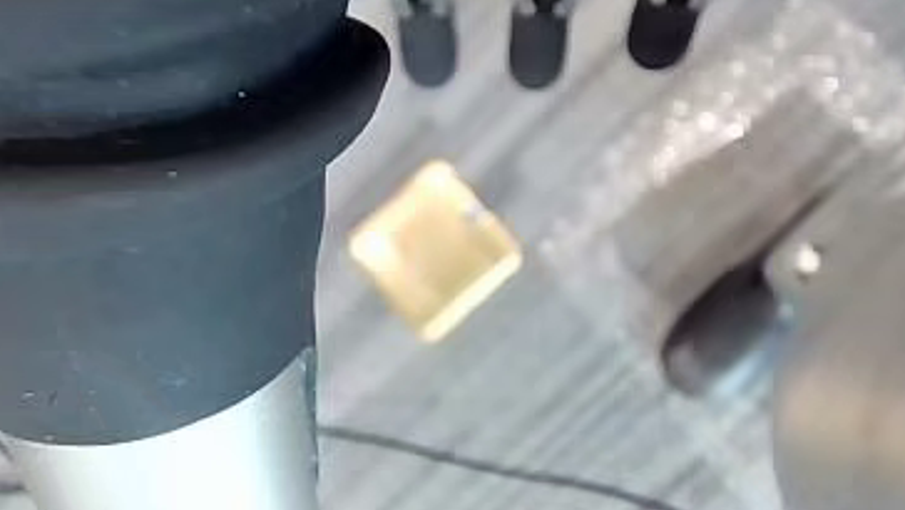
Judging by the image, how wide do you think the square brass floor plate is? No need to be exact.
4 inches
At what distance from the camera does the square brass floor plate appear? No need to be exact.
23 inches
